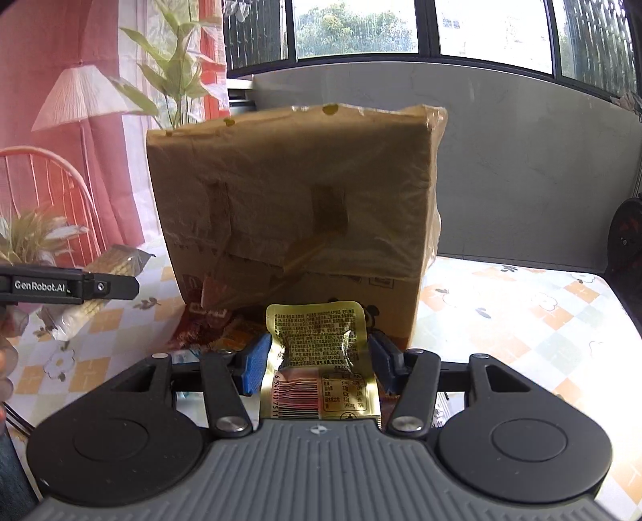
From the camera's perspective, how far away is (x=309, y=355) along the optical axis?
0.424ft

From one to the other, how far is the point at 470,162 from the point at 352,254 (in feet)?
4.406

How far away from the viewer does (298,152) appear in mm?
203

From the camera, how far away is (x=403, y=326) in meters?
0.245

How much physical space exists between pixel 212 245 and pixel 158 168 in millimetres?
107

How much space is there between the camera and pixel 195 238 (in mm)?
300

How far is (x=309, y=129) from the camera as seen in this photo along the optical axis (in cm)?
18.8

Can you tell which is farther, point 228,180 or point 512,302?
point 512,302

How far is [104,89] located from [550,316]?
87.7 centimetres

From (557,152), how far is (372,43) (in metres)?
1.107

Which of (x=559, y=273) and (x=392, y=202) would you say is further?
(x=559, y=273)

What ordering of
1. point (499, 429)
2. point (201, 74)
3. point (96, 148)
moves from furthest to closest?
point (201, 74), point (96, 148), point (499, 429)

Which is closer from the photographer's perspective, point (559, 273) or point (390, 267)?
point (390, 267)

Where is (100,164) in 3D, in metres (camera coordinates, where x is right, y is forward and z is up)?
(-0.461, 0.481, 0.211)

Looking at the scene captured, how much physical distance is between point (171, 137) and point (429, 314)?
1.118 ft

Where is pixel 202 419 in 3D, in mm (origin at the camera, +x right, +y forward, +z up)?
(-95, 208, -126)

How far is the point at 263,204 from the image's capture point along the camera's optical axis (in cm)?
24.2

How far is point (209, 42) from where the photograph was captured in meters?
0.651

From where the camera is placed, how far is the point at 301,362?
127 mm

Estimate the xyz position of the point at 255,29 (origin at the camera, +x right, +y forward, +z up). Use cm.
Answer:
(-37.8, 136.0, 142.1)

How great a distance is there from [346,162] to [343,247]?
0.218 ft

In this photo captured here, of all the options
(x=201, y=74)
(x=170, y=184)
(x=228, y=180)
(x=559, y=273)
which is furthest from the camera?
(x=201, y=74)

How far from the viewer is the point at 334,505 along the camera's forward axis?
0.036 m
